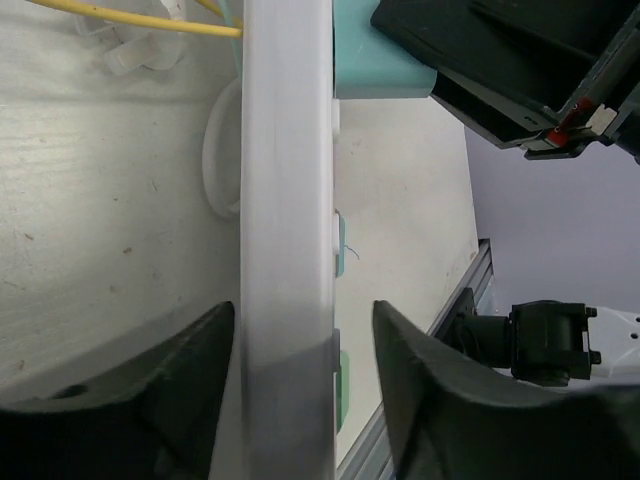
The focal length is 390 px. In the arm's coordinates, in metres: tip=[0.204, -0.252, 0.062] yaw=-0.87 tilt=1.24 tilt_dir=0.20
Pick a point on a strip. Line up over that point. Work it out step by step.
Strip: pixel (288, 200)
Where the gripper would land: (203, 305)
Offset right in the image ≈ -0.024 m (measured in the arm's xy plane; from this camera angle, the point appears right of the landing spot)
Offset up in the image ≈ 0.035 m
Image right, in the arm's axes = (cos(yaw), sin(yaw)) = (cos(-0.87), sin(-0.87)) = (0.645, -0.764)
Image up, in the arm's axes = (-sin(yaw), cos(yaw)) = (0.764, 0.645)
Move = offset right · image right + offset up · image up = -0.024 · (0.645, -0.764) + 0.035 · (0.764, 0.645) = (0.011, 0.041) m
New position = tip + move = (0.204, -0.252) + (0.011, 0.041) = (0.215, -0.211) m
Length of the move = √(0.011² + 0.041²) = 0.042 m
Lined up already (within 0.02 m)? 0.042 ≥ 0.02, so no
